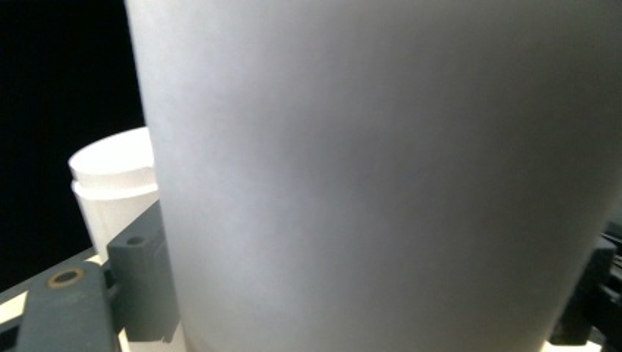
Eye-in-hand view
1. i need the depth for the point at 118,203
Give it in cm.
12.8 centimeters
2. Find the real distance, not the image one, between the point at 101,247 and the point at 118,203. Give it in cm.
2.7 centimeters
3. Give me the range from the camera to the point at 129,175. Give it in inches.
5.0 inches
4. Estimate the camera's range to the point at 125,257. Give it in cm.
6.9 centimeters
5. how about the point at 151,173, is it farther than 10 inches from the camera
no
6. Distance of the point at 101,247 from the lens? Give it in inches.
5.5 inches
